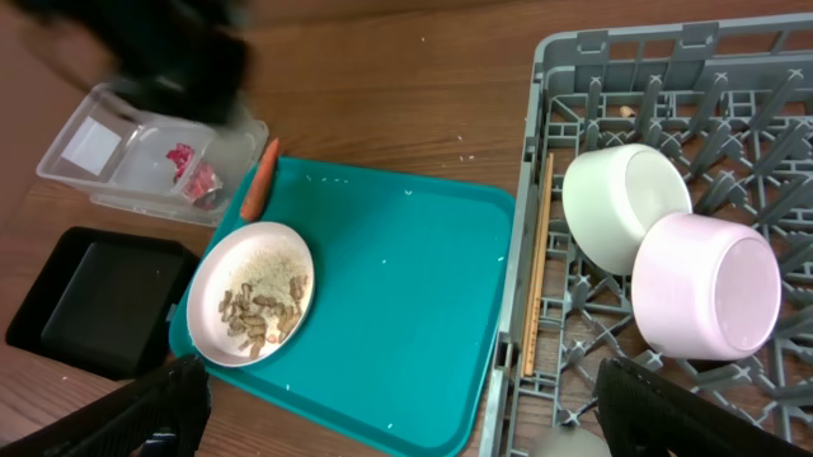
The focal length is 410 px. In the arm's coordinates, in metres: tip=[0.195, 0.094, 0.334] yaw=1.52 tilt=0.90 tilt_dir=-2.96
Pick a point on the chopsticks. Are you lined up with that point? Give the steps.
Chopsticks: pixel (537, 274)
Where the gripper would land if it went straight down: (498, 406)
Error right in the image ≈ 0.045 m
Error up in the image ≈ 0.125 m
Image right, in the arm's axes = (cos(yaw), sin(yaw)) = (cos(1.52), sin(1.52)) = (0.051, 0.999)
Image up, in the arm's axes = (-sin(yaw), cos(yaw)) = (-0.999, 0.051)
Move = error right × image right + error up × image up = 0.045 × (0.051, 0.999) + 0.125 × (-0.999, 0.051) = (-0.123, 0.051) m
Goal = tip + move = (0.195, 0.094) + (-0.123, 0.051) = (0.072, 0.145) m
Length of the move = √((-0.123)² + 0.051²) = 0.133 m
Lined up (within 0.02 m)? 0.133 ≥ 0.02, so no
